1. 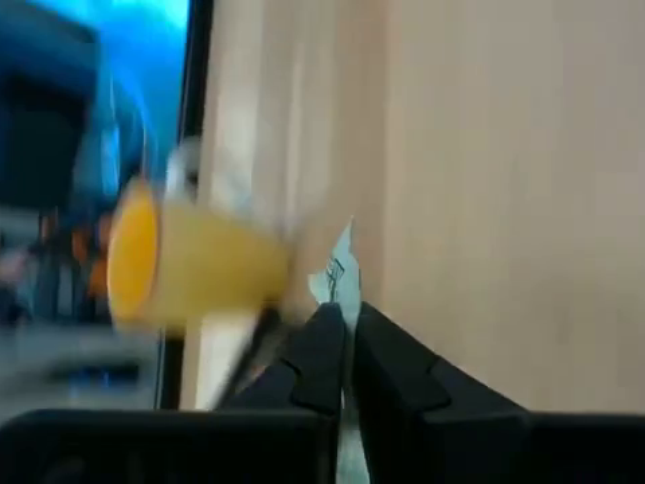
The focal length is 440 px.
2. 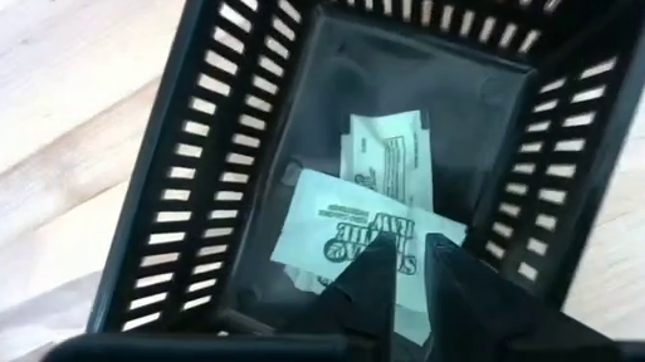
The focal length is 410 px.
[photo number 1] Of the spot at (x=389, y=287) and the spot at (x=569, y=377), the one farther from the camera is the spot at (x=389, y=287).
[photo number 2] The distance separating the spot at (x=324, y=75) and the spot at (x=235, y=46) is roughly 3.4cm.
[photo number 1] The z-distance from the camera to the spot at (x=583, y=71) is 18.7cm.
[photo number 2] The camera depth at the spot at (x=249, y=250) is 16.5cm.
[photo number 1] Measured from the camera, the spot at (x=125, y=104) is 256.9cm away.
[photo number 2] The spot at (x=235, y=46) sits 15.0cm from the camera.
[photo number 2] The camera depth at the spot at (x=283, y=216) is 16.1cm.
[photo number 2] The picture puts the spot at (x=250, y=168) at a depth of 15.6cm.
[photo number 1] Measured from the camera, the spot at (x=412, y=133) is 24.9cm away.
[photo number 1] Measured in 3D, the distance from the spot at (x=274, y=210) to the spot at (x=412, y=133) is 13.1cm.
